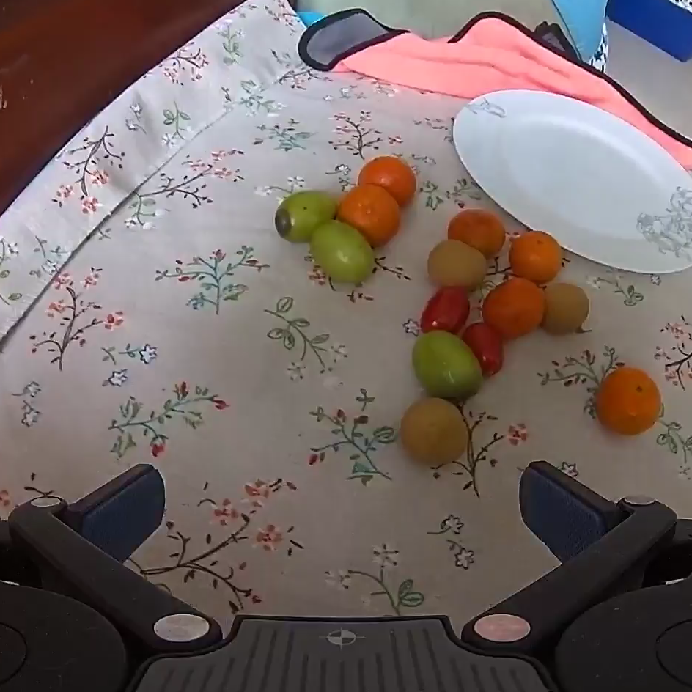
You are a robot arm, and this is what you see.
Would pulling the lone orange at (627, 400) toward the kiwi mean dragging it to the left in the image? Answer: Yes
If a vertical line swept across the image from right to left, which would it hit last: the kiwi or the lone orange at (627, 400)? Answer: The kiwi
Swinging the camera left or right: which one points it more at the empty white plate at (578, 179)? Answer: Right
